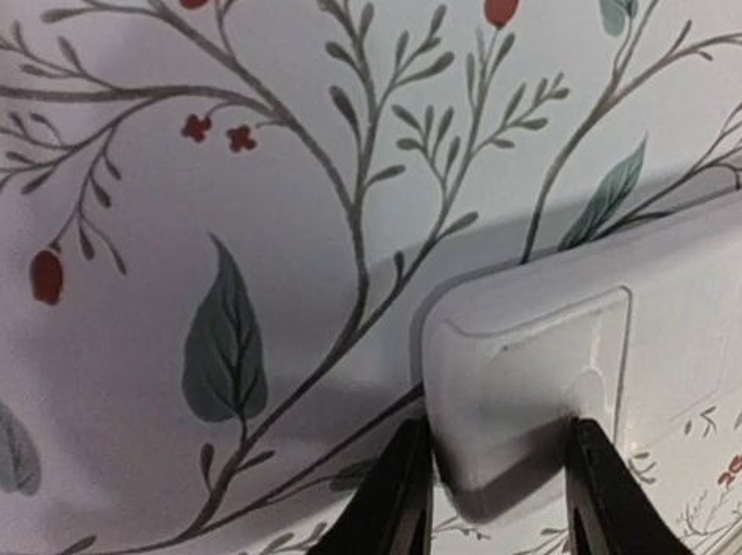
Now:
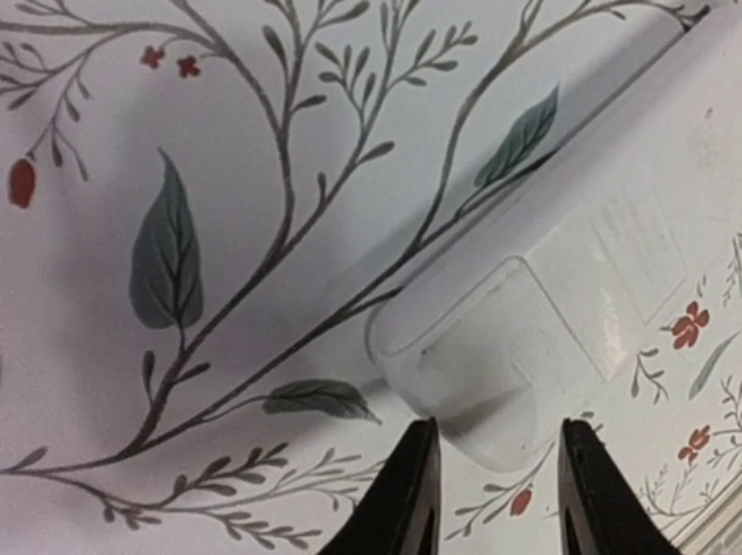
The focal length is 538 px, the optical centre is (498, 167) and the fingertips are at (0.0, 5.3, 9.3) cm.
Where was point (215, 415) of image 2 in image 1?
[279, 497]
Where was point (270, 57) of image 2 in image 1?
[340, 124]
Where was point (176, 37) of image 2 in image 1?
[224, 102]
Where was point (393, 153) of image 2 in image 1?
[477, 223]
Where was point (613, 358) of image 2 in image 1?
[676, 406]
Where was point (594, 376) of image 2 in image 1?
[656, 420]
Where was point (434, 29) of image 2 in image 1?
[525, 82]
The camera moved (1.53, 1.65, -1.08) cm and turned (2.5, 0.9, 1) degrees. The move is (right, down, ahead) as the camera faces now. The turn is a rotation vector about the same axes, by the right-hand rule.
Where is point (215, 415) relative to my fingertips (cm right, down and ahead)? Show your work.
Same point in image 1: (279, 497)
Lens distortion: too large to triangulate
Depth by eye ≈ 8.9 cm
Right of the camera ≈ -5.7 cm
Down from the camera ≈ 4.9 cm
From the fingertips = (right, down, depth) - fingertips = (-5.7, 4.9, 8.9) - (0.0, 5.3, 9.3) = (-5.7, -0.4, -0.4) cm
Is that point where the fingertips would close? no
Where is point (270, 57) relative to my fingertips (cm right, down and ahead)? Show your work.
Same point in image 1: (340, 124)
Lens distortion: large, but it mostly cancels out here
Without the rotation = (340, 124) rotated by (-2.5, -0.9, -1) degrees = (331, 150)
Shift in y = 150 - 57 = 93 px
Pixels from centre = 150 - 167 = -17 px
Depth = (focal length * move down - pixels from centre * move ahead) / shift = (538 * 1.65 - (-17) * (-1.08)) / 93 = (887.7 - 18.36) / 93 = 869.34 / 93 = 9.3 cm
Right of the camera ≈ -4.3 cm
Down from the camera ≈ -2.1 cm
From the fingertips = (right, down, depth) - fingertips = (-4.3, -2.1, 9.3) - (0.0, 5.3, 9.3) = (-4.3, -7.4, 0.0) cm
Is that point where the fingertips would close? no
